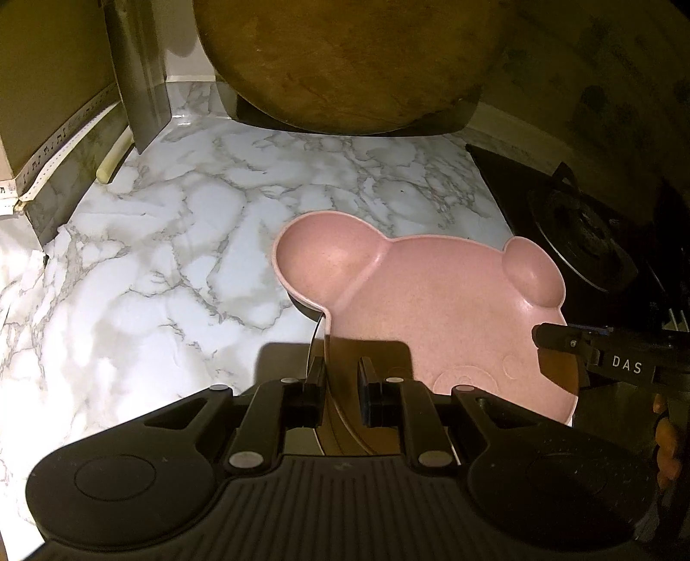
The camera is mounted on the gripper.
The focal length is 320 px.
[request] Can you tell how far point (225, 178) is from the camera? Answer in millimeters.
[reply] Close to 293 mm.
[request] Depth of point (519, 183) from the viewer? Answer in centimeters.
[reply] About 43.4 cm.
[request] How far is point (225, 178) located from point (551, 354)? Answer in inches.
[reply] Roughly 12.7 in.
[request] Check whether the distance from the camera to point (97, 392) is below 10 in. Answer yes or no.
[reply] yes
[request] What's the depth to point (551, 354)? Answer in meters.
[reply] 0.191 m.
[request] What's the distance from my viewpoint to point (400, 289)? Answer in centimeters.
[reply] 20.1 cm.
